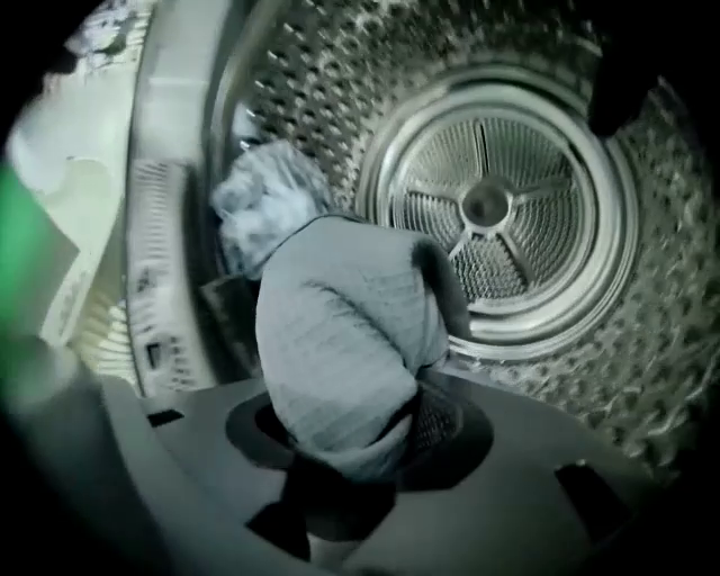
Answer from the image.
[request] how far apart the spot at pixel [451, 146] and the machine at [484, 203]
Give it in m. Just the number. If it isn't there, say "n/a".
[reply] 0.138
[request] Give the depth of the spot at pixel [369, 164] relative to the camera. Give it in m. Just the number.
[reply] 0.355
